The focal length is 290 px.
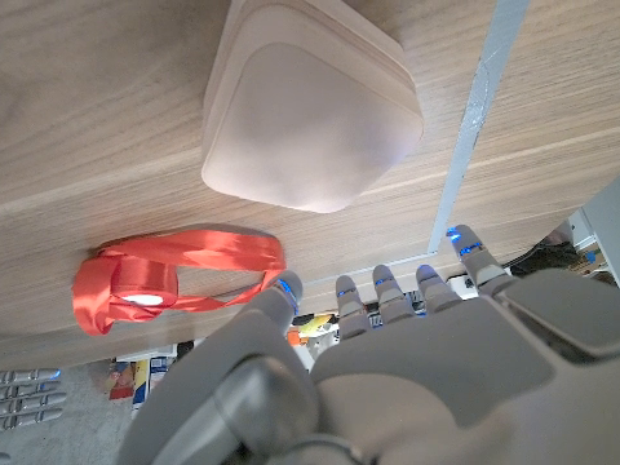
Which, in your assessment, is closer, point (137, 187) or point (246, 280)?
point (137, 187)

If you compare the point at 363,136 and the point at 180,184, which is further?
the point at 180,184

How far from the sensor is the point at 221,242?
301mm

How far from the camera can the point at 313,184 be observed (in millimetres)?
176

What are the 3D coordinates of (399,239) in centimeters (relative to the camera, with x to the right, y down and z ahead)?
(13.1, 1.0, 40.1)

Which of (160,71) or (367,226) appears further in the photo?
(367,226)

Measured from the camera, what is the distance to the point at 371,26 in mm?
146

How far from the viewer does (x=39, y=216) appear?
26.7 centimetres

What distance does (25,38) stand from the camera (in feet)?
0.49

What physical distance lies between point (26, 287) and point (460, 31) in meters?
0.51

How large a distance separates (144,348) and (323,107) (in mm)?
929

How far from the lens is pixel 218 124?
0.14 meters

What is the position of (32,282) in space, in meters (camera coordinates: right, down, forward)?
(-0.320, 0.055, 0.379)

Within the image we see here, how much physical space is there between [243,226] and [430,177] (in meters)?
0.20

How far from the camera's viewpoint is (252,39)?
0.375 feet

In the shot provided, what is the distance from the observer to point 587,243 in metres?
1.26

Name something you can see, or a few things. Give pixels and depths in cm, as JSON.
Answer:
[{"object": "box", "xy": [313, 123], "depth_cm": 13.7}]

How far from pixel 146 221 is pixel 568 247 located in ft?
6.00
